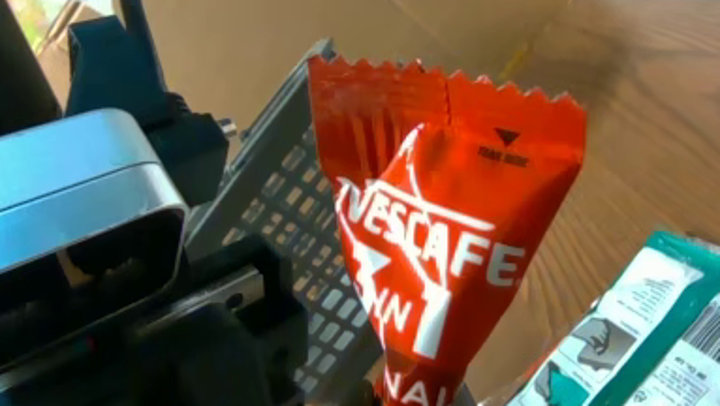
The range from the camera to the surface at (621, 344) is 39.3 cm.
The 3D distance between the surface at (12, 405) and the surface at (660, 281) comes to 38.4 cm.
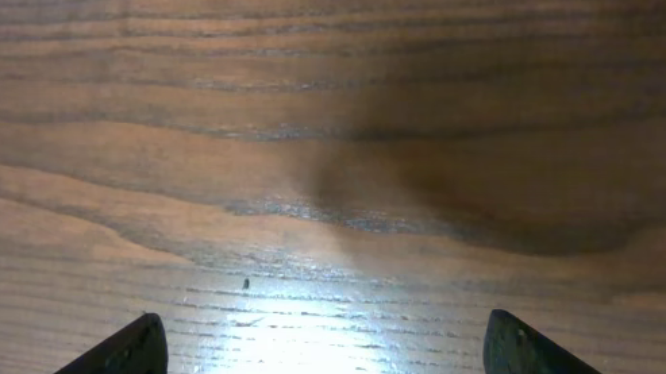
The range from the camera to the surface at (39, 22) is 16.6 cm.
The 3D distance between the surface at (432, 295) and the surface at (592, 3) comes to 10.0 cm.
